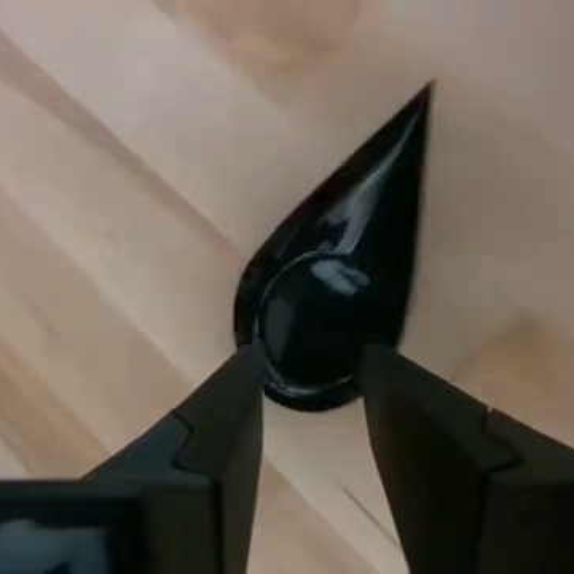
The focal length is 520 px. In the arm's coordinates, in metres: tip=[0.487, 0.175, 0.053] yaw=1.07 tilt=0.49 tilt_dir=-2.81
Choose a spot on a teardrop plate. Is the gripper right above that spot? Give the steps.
Teardrop plate: at (329, 287)
Where the gripper would land: (368, 338)
Error right in the picture ≈ -0.010 m
Error up in the picture ≈ 0.015 m
Picture right, in the arm's axes = (cos(yaw), sin(yaw)) = (cos(1.07), sin(1.07)) = (0.480, 0.877)
Picture up, in the arm's axes = (-sin(yaw), cos(yaw)) = (-0.877, 0.480)
Move = error right · picture right + error up · picture up = -0.010 · (0.480, 0.877) + 0.015 · (-0.877, 0.480) = (-0.018, -0.002) m
Goal = tip + move = (0.487, 0.175) + (-0.018, -0.002) = (0.469, 0.173) m
Length of the move = √((-0.018)² + (-0.002)²) = 0.018 m
Lined up (within 0.02 m)? 0.018 < 0.02, so yes
